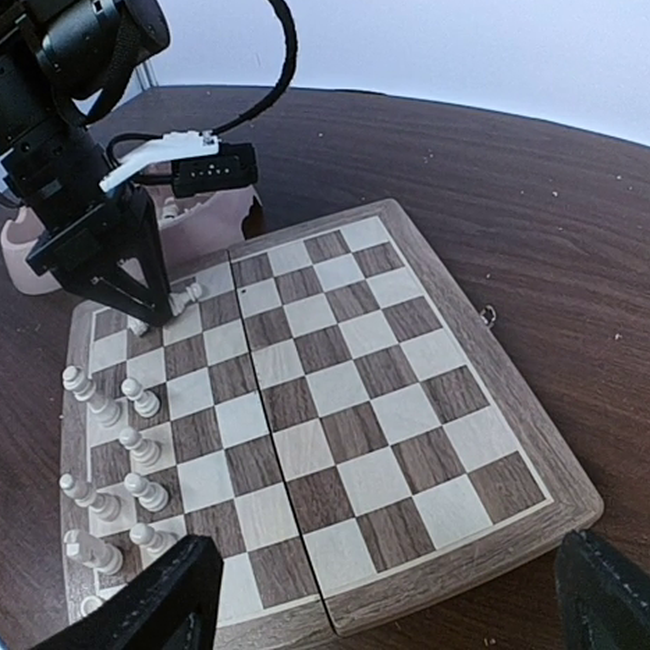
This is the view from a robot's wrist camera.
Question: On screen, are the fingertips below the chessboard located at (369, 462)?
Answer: yes

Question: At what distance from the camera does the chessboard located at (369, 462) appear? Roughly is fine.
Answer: 23 cm

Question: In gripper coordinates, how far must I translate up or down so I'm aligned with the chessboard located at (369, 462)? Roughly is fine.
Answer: down: 8 cm

